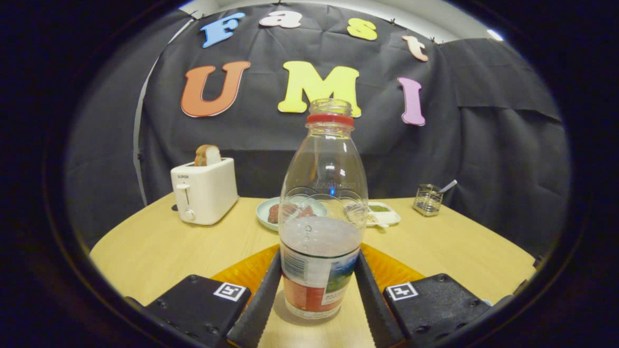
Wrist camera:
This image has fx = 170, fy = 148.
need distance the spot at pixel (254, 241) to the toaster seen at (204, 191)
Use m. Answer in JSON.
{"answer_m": 0.178}

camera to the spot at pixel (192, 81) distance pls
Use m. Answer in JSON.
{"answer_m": 0.530}

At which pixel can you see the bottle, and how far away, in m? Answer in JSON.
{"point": [322, 217], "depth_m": 0.098}

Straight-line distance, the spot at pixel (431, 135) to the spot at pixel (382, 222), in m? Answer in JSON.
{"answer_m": 0.714}

